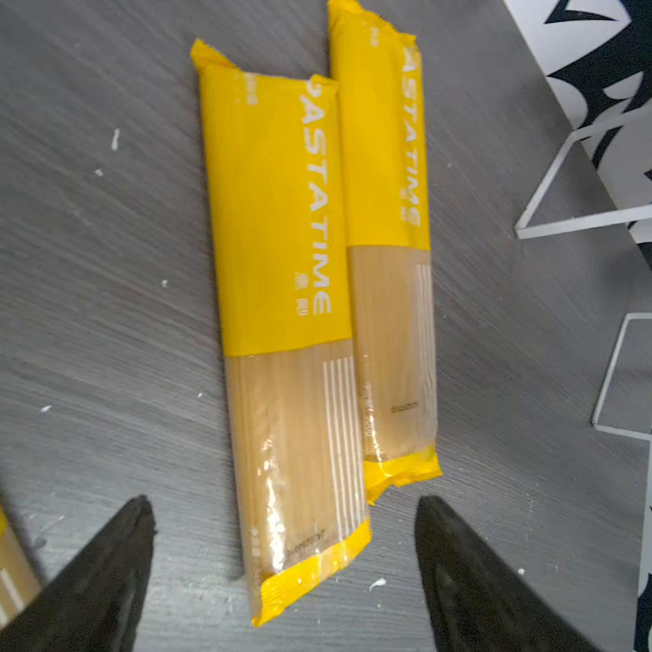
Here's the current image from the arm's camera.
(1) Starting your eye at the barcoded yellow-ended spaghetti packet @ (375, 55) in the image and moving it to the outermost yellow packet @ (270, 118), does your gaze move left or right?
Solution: Left
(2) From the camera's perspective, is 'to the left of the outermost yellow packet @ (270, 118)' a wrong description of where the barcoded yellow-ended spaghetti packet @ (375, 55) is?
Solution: Yes
